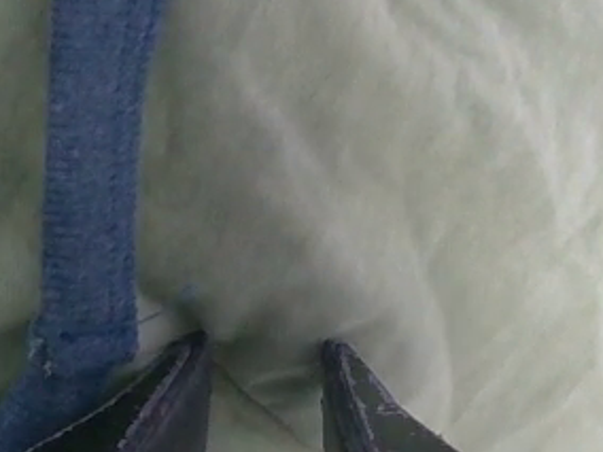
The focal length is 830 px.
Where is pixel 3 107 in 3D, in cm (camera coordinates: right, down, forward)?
(-4.4, -1.8, 12.4)

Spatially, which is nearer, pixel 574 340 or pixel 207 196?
pixel 207 196

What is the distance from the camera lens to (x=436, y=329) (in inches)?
6.93

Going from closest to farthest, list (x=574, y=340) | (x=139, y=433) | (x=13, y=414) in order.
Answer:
(x=139, y=433) < (x=13, y=414) < (x=574, y=340)

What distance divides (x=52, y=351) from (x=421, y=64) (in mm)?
82

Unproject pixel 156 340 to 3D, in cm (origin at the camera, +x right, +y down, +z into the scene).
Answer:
(-2.5, 2.0, 14.5)

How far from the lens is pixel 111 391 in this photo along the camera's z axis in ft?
0.44

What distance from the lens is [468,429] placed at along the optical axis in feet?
0.63

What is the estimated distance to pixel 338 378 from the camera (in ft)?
0.40

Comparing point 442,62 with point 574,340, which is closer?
point 442,62

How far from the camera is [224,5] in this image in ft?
0.43

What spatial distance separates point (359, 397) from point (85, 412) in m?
0.05

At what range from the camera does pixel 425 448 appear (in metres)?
0.09

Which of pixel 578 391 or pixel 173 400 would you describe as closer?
pixel 173 400

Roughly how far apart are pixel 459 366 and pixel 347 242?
0.161 ft

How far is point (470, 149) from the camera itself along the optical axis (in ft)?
0.54

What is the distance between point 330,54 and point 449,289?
0.194 ft

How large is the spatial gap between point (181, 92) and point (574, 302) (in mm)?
111

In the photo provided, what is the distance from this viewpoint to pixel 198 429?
5.33 inches

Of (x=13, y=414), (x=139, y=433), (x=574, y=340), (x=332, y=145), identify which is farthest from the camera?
(x=574, y=340)

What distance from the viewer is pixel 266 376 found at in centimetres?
15.8

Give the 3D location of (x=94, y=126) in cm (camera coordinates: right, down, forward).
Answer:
(-3.1, -1.5, 12.5)

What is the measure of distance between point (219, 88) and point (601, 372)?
0.431 ft
